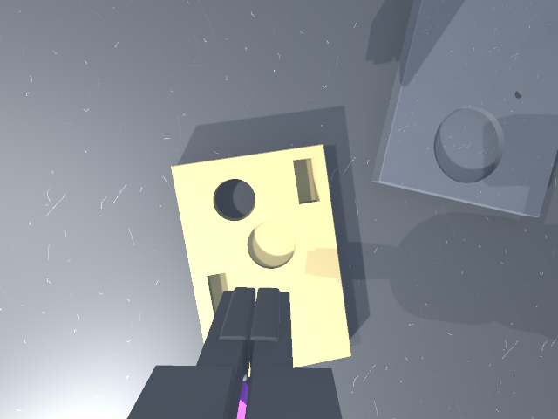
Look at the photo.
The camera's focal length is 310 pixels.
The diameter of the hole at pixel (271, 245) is 3.1 cm.
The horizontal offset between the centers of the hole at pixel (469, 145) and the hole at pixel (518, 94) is 4.7 cm.
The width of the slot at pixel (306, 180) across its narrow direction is 1.3 cm.
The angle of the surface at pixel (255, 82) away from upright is 90°.
